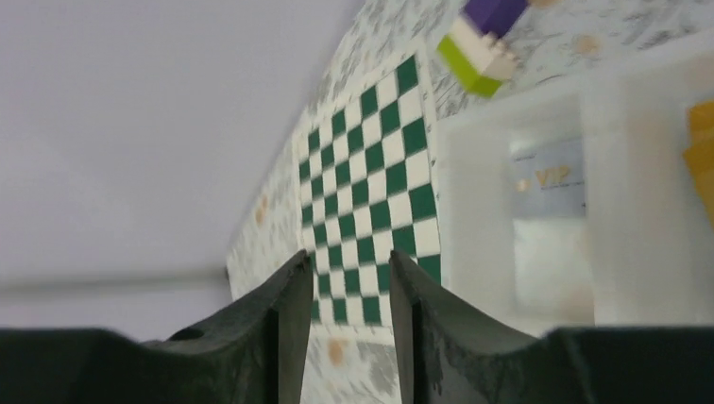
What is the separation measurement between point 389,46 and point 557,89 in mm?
296

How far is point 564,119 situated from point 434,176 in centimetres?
15.4

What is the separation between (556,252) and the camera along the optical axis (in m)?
0.309

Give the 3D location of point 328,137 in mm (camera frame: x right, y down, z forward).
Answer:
(-43, -96, 606)

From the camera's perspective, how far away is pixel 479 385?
0.050 meters

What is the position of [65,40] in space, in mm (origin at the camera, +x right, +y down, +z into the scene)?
(-338, -188, 466)

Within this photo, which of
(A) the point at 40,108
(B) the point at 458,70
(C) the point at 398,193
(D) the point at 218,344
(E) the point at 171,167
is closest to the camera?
(D) the point at 218,344

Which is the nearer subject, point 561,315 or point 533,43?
point 561,315

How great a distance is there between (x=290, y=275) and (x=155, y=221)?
774 millimetres

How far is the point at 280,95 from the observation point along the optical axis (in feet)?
2.117

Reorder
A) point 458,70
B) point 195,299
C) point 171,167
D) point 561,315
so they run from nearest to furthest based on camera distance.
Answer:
point 561,315
point 458,70
point 171,167
point 195,299

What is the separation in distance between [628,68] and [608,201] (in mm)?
67

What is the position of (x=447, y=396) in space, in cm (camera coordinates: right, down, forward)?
(1.4, 3.0, 6.3)

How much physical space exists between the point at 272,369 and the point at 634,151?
0.697 ft

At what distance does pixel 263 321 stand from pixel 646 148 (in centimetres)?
22.9

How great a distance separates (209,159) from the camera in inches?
27.68

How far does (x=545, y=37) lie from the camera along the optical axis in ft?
1.065

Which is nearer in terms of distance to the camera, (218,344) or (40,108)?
(218,344)

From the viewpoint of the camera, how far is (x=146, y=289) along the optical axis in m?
0.949

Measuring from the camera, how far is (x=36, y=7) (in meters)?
0.430

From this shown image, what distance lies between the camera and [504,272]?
1.088ft

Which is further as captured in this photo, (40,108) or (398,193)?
(40,108)

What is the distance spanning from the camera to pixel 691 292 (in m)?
0.239
